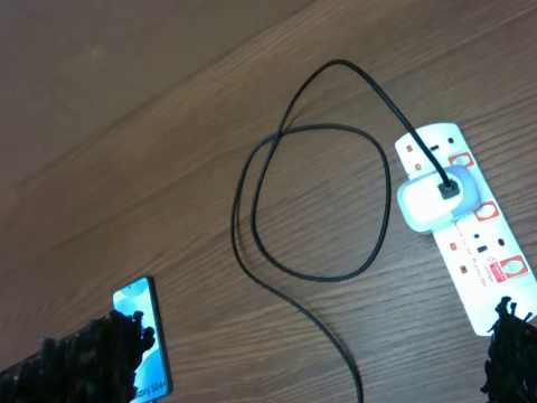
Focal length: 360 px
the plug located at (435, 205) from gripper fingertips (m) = 0.252
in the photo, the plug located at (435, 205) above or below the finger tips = above
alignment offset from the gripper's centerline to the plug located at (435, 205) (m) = right by 0.102 and down by 0.067
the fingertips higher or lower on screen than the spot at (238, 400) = higher
